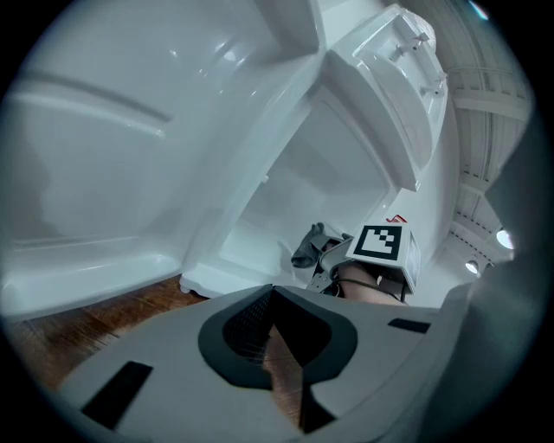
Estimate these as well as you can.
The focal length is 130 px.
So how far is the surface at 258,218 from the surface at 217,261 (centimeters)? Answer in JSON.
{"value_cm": 17.7}
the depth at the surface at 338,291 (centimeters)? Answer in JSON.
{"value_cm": 14.3}
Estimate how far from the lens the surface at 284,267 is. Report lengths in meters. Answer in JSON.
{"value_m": 0.296}
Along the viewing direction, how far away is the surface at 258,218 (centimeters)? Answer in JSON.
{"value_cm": 35.5}
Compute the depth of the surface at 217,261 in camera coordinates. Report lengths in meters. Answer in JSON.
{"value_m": 0.201}
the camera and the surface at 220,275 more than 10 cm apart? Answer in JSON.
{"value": true}
